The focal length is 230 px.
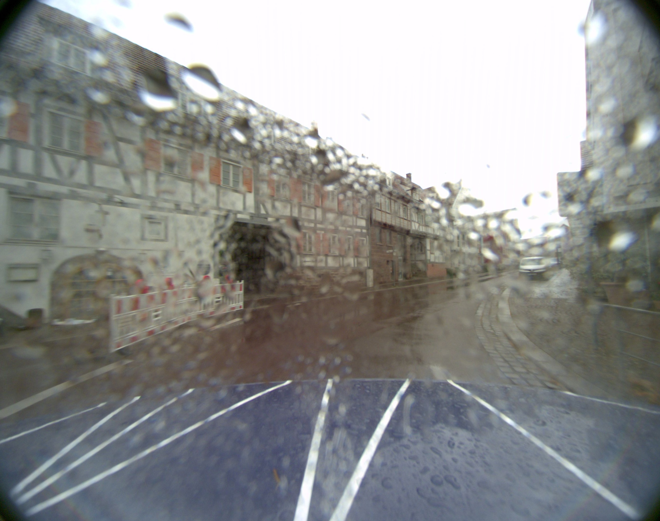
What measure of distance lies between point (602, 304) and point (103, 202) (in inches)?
592

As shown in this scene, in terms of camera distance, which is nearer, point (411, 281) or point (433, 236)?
point (411, 281)

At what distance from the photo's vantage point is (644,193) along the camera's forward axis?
6.54 m

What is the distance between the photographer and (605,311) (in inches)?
236

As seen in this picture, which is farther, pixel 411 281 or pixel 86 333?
pixel 411 281

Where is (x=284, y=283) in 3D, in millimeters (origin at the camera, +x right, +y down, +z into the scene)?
(-2580, 1104, 12645)

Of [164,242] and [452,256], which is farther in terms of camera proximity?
[452,256]

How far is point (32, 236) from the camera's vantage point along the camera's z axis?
21.6ft

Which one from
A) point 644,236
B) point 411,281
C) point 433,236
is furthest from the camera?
point 433,236

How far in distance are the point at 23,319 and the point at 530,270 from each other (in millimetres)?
26434

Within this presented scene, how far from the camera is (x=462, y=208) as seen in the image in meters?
35.0

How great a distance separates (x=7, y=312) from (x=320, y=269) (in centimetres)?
1083

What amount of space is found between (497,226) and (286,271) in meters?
53.8

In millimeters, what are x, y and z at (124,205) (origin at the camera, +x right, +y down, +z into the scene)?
(-6961, -1924, 7796)

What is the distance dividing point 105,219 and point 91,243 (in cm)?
85

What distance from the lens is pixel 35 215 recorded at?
6645 millimetres

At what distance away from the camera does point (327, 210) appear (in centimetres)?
1390

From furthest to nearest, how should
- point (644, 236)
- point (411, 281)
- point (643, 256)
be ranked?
1. point (411, 281)
2. point (644, 236)
3. point (643, 256)

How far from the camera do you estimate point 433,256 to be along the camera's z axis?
25.3 meters

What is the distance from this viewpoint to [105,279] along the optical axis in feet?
24.3

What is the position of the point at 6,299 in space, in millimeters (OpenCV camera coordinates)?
(-8603, 952, 6143)

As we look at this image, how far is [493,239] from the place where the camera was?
164 feet

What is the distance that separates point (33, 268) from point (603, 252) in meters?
15.8
